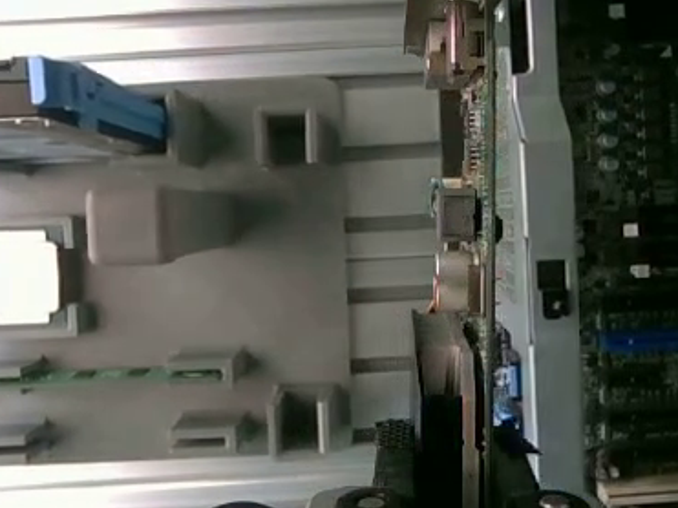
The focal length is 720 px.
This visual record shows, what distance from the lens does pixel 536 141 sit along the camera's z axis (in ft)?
0.759

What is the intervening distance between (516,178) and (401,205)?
162 mm

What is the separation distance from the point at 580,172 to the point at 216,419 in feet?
0.794

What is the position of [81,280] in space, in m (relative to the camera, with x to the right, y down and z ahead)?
(-0.142, 0.014, 0.416)

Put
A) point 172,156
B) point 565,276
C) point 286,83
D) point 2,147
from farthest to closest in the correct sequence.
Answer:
point 286,83, point 172,156, point 2,147, point 565,276

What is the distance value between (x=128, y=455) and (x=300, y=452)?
107 millimetres

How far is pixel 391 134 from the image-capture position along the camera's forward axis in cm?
40.3

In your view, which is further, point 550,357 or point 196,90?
point 196,90

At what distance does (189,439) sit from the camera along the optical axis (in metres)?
0.403

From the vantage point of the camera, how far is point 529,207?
0.233m

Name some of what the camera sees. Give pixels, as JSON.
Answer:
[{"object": "gpu", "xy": [459, 329]}]

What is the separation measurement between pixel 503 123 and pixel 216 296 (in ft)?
0.684

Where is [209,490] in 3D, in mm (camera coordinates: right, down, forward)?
(-73, 135, 427)

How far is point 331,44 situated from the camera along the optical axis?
1.319 ft

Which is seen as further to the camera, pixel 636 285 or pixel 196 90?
pixel 196 90

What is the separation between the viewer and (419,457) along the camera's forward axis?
0.134m

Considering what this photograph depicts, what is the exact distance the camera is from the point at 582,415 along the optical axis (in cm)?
23.7

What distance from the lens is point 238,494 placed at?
42.6 centimetres
